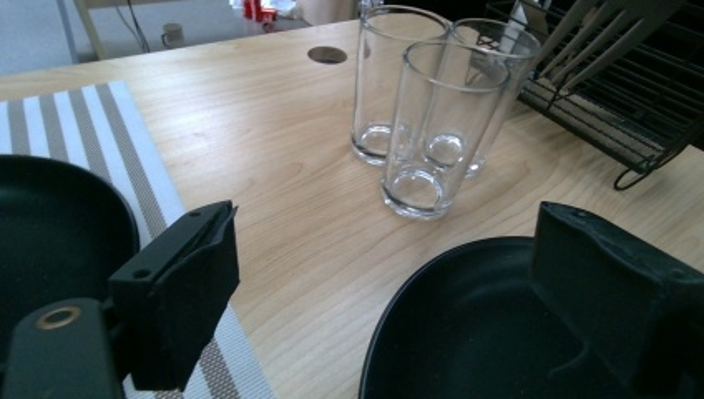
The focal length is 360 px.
Identify whichever of pixel <439, 132> and pixel <308, 123> lies farther from the camera.
=> Pixel <308, 123>, by depth.
How much distance lies between pixel <19, 190> and pixel <206, 195>, point to point? No need to be exact.
=> It comes to 4 in.
I'd like to know how much farther pixel <620, 195> is than pixel <613, 233> from where the camera is. No need to be exact.
=> Roughly 10 in farther from the camera.
Depth reading at pixel <19, 190>? No need to be exact.
=> Somewhere near 9 in.
